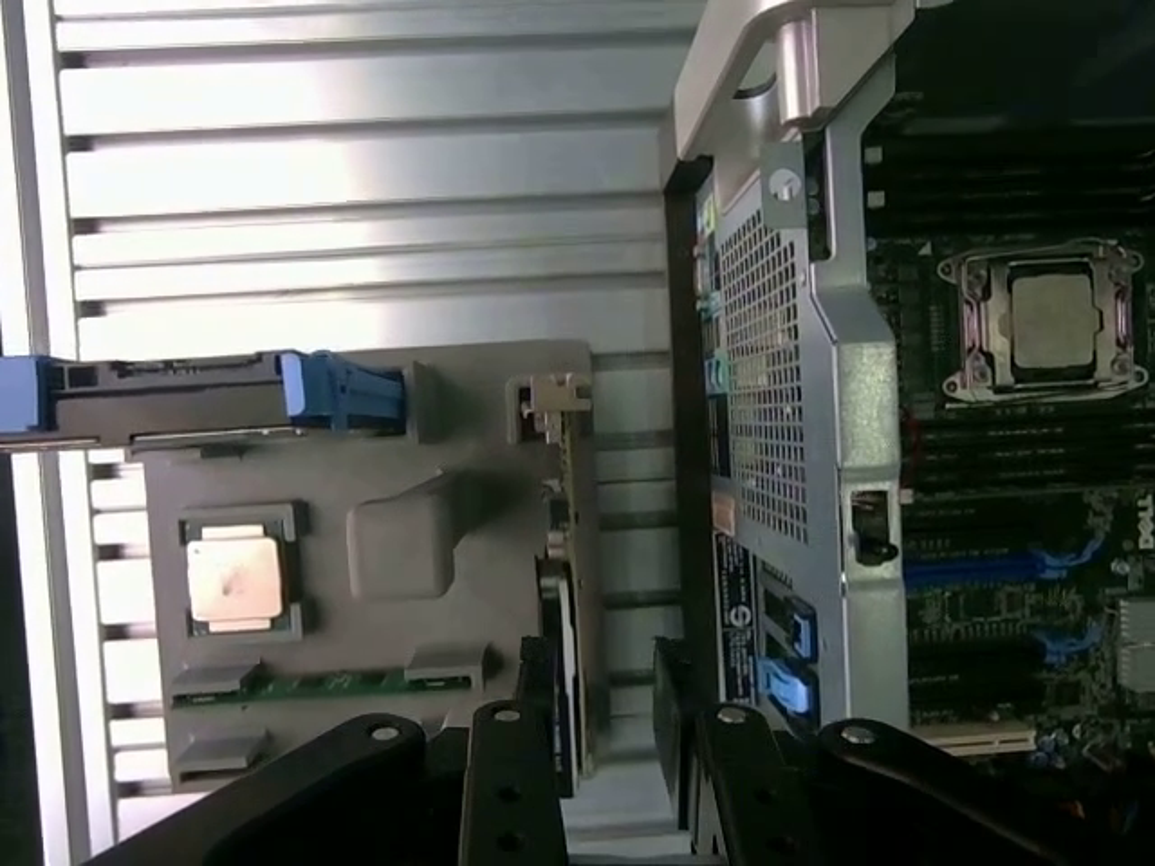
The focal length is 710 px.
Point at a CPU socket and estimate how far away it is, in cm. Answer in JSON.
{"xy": [1044, 311], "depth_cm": 33.2}
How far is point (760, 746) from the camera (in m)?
0.097
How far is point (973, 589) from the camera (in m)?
0.342
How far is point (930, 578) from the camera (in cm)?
33.9
